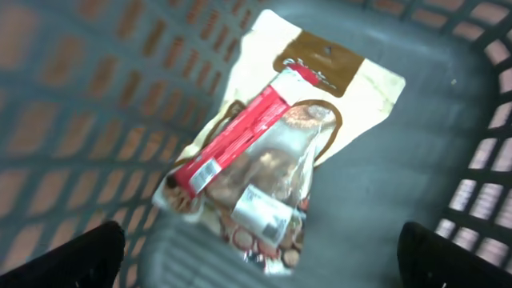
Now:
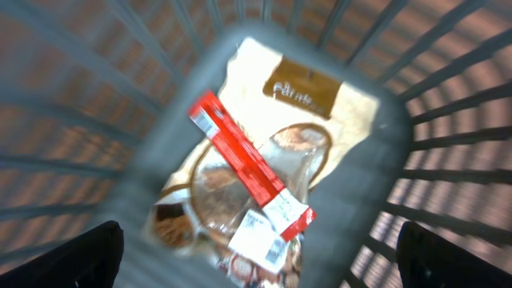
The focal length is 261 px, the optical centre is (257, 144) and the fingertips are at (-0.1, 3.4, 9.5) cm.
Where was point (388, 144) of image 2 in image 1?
[462, 101]
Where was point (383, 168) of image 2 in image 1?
[458, 130]
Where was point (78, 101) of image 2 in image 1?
[135, 102]
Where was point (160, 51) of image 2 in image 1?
[200, 43]
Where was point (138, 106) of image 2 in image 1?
[188, 99]
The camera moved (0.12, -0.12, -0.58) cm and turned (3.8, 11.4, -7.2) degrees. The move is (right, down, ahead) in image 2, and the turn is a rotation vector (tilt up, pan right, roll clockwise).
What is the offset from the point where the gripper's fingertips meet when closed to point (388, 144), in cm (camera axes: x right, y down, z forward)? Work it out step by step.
In image 1: (462, 101)
Lens distortion: small
With the camera's turn undone = (462, 101) rotated by (-3.8, -11.4, 7.2) degrees = (390, 142)
Shift in x = 390 - 388 = 2 px, too small to triangulate
Depth by eye ≈ 27.1 cm
Right of the camera = (x - centre x) * depth / focal length = (388 - 257) * 27.1 / 261 = 13.6 cm
Down from the camera = (y - centre y) * depth / focal length = (144 - 144) * 27.1 / 261 = 0.0 cm
From the fingertips = (right, down, depth) - fingertips = (13.6, 0.0, 27.1) - (-0.1, 3.4, 9.5) = (13.7, -3.4, 17.6) cm
If I closed now, would that point be between the fingertips? no
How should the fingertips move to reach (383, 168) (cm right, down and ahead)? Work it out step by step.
In image 1: (458, 130)
Lens distortion: small
With the camera's turn undone = (458, 130) rotated by (-3.8, -11.4, 7.2) degrees = (385, 167)
Shift in x = 385 - 383 = 2 px, too small to triangulate
Depth by eye ≈ 26.5 cm
Right of the camera = (x - centre x) * depth / focal length = (383 - 257) * 26.5 / 261 = 12.8 cm
Down from the camera = (y - centre y) * depth / focal length = (168 - 144) * 26.5 / 261 = 2.4 cm
From the fingertips = (right, down, depth) - fingertips = (12.8, 2.4, 26.5) - (-0.1, 3.4, 9.5) = (12.9, -1.0, 17.0) cm
If I closed now, would that point be between the fingertips? no
